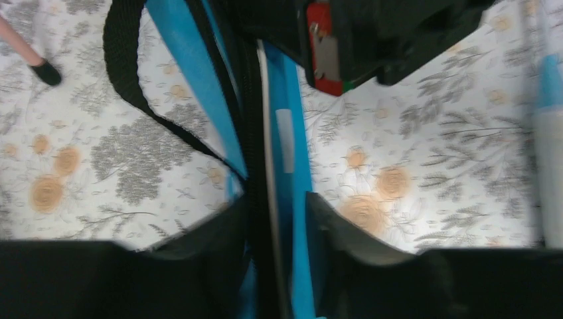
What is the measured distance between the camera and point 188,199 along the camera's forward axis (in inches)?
10.99

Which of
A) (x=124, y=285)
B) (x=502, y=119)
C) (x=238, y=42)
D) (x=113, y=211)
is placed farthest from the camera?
(x=113, y=211)

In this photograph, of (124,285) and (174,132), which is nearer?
(124,285)

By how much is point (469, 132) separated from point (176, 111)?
27.8cm

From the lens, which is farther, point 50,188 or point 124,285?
point 50,188

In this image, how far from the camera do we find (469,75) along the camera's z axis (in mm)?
255

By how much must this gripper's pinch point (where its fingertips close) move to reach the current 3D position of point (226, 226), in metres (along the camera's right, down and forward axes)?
(-0.021, 0.007, -0.035)

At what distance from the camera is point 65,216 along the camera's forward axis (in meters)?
0.296

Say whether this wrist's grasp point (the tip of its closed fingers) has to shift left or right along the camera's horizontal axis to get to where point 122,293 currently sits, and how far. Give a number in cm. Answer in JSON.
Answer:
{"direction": "left", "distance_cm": 3.0}

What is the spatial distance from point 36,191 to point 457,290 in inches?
15.37

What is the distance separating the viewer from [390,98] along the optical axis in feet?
0.862

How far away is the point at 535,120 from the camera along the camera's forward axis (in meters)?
0.233

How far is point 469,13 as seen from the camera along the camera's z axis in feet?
0.244

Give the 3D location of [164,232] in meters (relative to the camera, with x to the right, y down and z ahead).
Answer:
(-0.038, 0.022, 0.091)

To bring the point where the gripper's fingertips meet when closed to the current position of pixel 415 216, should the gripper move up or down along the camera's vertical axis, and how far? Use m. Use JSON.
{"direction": "down", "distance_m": 0.028}

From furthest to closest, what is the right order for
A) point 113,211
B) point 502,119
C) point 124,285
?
point 113,211, point 502,119, point 124,285

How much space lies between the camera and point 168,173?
11.21 inches

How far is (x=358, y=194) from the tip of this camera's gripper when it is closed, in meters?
0.129

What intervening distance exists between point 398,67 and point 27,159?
1.285 ft

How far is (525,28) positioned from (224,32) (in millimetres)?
279

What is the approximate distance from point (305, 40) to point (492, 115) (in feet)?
0.844

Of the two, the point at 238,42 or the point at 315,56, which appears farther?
the point at 238,42

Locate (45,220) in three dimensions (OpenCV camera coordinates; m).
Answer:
(-0.251, 0.062, 0.298)

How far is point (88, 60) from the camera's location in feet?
1.024

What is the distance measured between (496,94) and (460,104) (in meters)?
0.032

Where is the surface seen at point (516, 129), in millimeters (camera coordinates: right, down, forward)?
(203, -28, 245)

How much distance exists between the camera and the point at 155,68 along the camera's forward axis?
0.983 ft
